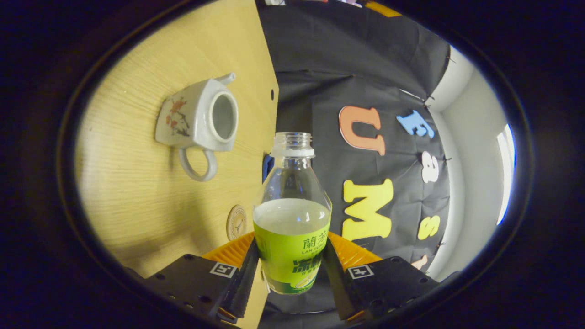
Report the point-to-point distance between the point at x=203, y=215 and the point at x=331, y=115. Measure in centimetres. Roughly is fine. Answer in JSON.
Answer: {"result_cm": 82}
The point at x=364, y=205 further away than the point at x=314, y=239? Answer in JSON.
Answer: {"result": true}
The point at x=331, y=115 or the point at x=293, y=236: which one is nearer the camera? Answer in JSON.
Answer: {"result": "point at x=293, y=236"}
I need to know if the point at x=318, y=168 is closer than 30 cm to the camera. Answer in JSON.
Answer: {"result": false}
Please report the distance between the lens and the point at x=356, y=207. Measure in centimetres. Roughly is fine. Answer in JSON.
Answer: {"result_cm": 68}
